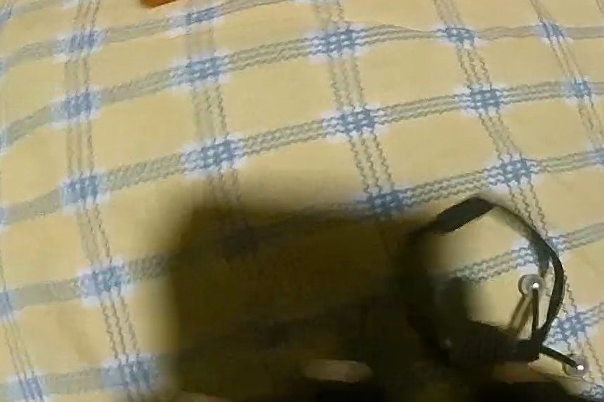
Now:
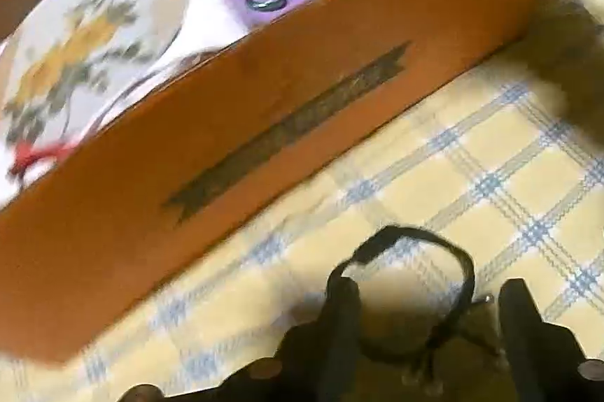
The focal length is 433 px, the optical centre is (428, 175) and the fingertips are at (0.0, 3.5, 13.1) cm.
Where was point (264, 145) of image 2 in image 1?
out of view
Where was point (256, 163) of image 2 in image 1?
out of view
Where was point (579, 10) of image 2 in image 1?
out of view
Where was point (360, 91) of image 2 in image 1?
out of view
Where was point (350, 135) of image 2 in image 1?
out of view
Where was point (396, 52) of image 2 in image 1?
out of view
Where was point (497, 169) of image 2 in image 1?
out of view
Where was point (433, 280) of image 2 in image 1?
[567, 69]
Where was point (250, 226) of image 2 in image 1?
out of view
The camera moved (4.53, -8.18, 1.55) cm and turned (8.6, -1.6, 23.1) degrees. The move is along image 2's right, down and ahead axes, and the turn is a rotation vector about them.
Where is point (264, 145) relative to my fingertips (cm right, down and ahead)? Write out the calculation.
In image 1: out of view, so can't triangulate
Depth ≈ 13.8 cm
Right of the camera ≈ -5.5 cm
Down from the camera ≈ -1.0 cm
From the fingertips = (right, down, depth) - fingertips = (-5.5, -1.0, 13.8) - (0.0, 3.5, 13.1) = (-5.5, -4.5, 0.7) cm
Between the fingers? no
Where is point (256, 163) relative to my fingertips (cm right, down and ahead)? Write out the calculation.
In image 1: out of view, so can't triangulate
Depth ≈ 14.3 cm
Right of the camera ≈ -6.0 cm
Down from the camera ≈ -0.4 cm
From the fingertips = (right, down, depth) - fingertips = (-6.0, -0.4, 14.3) - (0.0, 3.5, 13.1) = (-6.0, -3.9, 1.2) cm
Between the fingers? no
